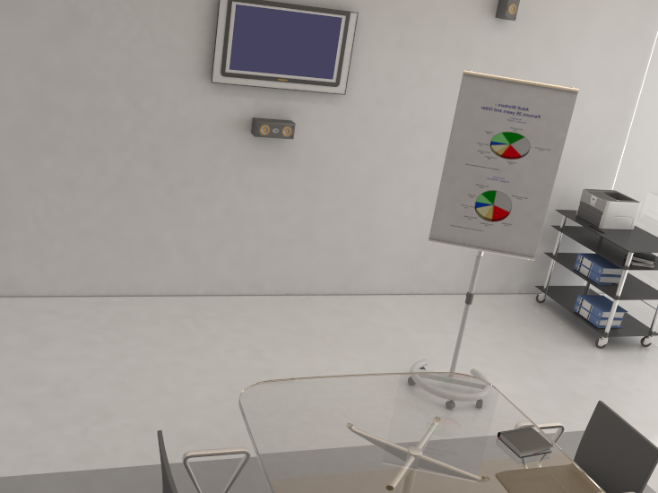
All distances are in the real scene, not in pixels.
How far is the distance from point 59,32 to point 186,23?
32.7 inches

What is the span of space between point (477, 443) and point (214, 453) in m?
1.14

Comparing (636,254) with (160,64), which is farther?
(636,254)

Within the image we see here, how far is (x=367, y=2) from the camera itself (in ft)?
18.9

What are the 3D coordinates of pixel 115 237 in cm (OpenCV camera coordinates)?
(-156, -7, 577)

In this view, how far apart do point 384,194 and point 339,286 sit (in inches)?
33.3

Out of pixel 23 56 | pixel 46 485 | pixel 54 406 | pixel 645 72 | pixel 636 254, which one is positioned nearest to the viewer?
pixel 46 485

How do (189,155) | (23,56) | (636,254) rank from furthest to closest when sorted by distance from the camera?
(636,254) → (189,155) → (23,56)

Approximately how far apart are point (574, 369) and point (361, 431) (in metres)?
3.07

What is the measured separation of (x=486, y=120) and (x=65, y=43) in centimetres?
275

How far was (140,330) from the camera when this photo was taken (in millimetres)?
5495

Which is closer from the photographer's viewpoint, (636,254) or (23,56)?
(23,56)

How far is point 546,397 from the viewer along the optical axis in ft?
18.0

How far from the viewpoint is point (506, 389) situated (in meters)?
5.50

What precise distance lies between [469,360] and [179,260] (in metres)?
2.29

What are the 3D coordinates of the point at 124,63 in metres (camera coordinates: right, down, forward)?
(-1.38, -1.23, 5.35)

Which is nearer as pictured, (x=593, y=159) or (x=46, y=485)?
(x=46, y=485)

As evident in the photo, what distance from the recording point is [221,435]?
4.47 meters

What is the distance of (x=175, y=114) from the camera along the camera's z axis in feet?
18.4

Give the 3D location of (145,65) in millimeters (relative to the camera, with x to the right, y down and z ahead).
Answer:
(-1247, -1228, 5404)

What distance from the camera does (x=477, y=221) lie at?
4.92 m

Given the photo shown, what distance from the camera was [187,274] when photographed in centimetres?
608

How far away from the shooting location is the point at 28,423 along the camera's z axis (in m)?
4.29
